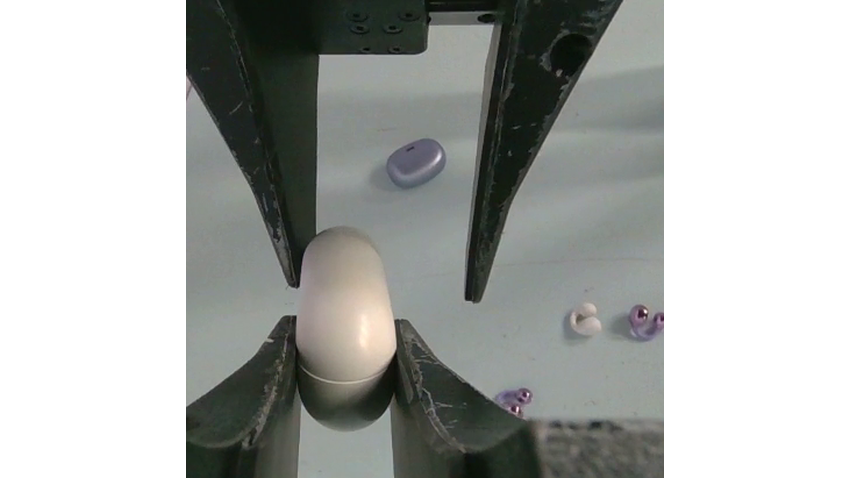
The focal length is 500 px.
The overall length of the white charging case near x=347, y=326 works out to 5.4 centimetres.
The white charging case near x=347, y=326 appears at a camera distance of 11.3 centimetres.
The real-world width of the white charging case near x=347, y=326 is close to 2.3 centimetres.
